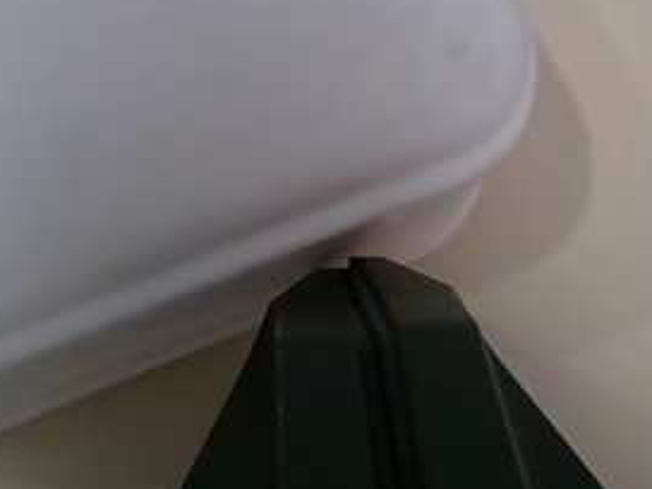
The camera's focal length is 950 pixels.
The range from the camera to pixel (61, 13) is 8.3 centimeters.
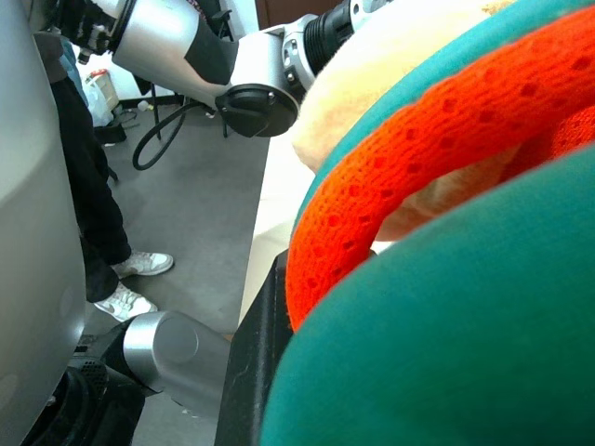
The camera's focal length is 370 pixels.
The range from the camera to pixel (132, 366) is 33.5 centimeters.
